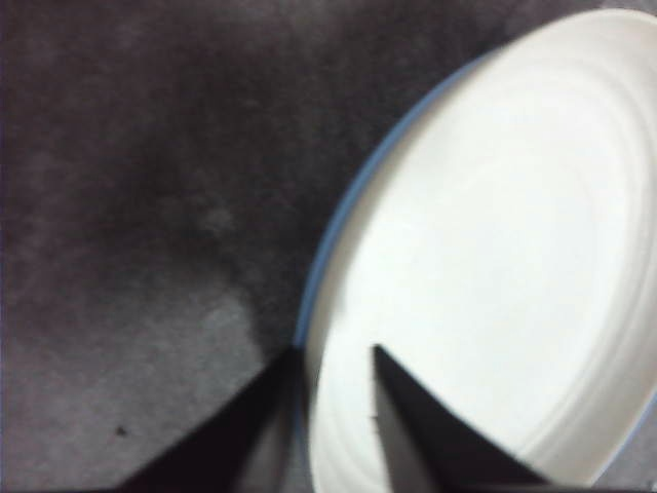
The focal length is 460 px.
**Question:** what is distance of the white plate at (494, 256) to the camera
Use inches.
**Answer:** Roughly 6.8 inches.

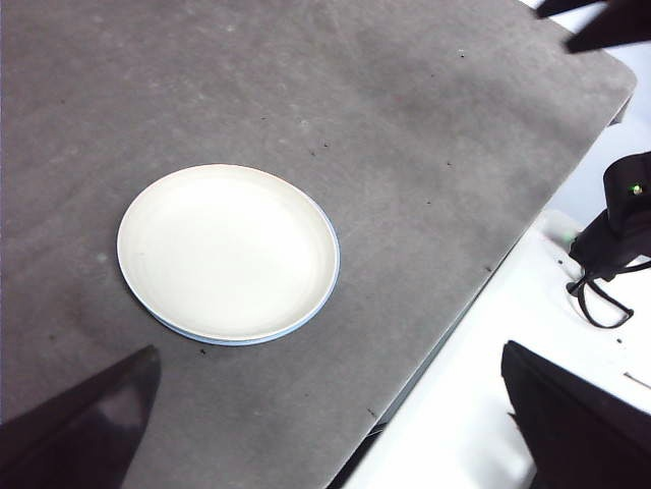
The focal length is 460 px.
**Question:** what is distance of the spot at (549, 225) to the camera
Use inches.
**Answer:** Roughly 23.0 inches.

